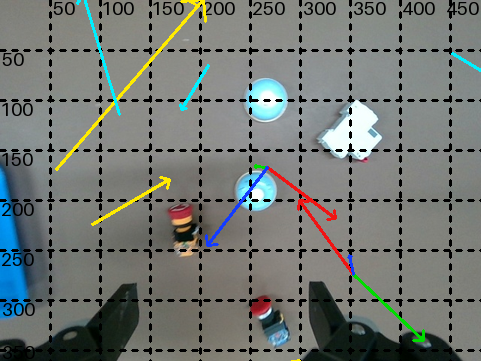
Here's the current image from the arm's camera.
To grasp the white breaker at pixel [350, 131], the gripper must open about 8.1 cm.
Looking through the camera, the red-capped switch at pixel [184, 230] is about 45.2 cm away.
